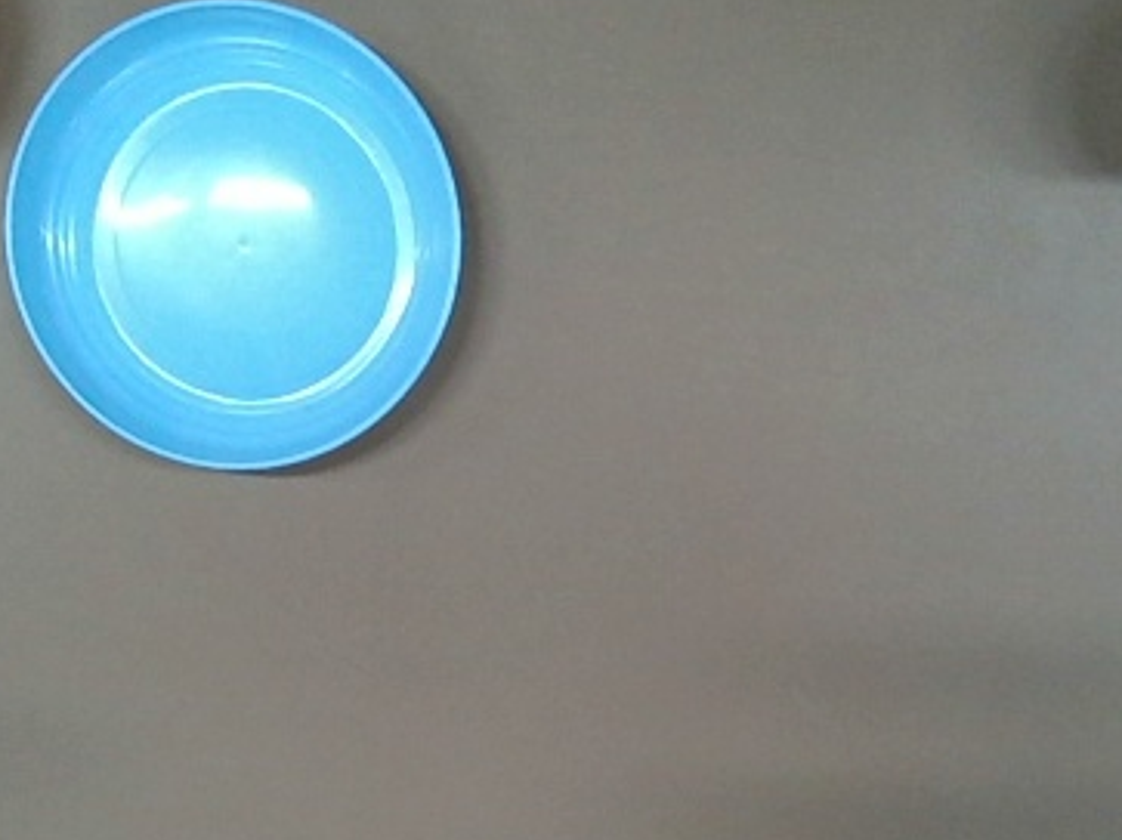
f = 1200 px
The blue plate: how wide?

about 7.7 inches

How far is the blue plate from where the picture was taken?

about 20.7 inches

